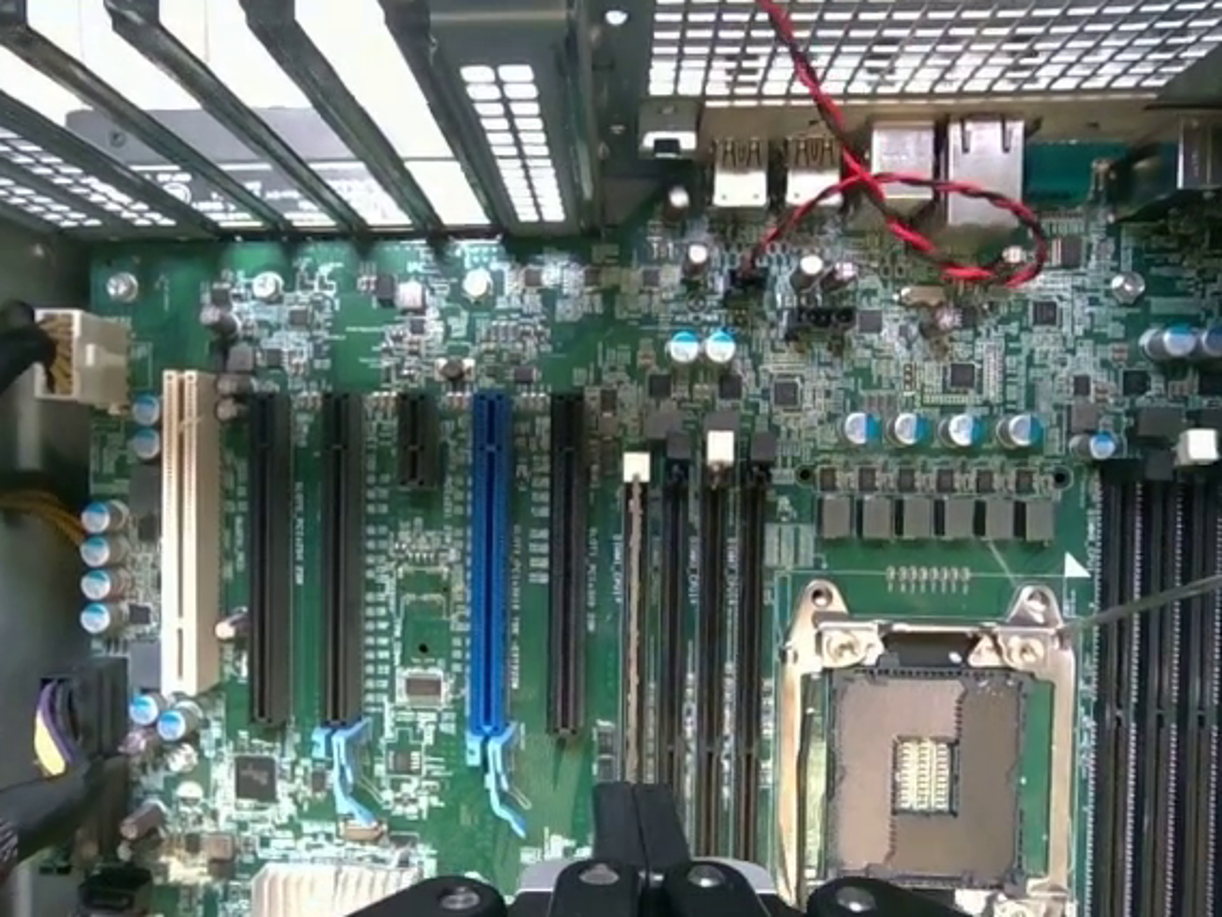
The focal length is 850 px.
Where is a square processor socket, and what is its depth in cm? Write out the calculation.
Pixel: (924, 741)
Edges: (832, 774), (1017, 781)
Apparent span = √((1017 - 832)² + (781 - 774)²) = 185 px
Actual span ≈ 4.8 cm
Depth = focal length · actual span / apparent span = 850 · 4.8 / 185 = 22.1 cm
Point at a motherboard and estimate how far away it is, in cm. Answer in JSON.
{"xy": [478, 530], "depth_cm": 22.3}
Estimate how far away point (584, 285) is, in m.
0.228
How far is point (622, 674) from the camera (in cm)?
22.9
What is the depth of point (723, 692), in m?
0.228
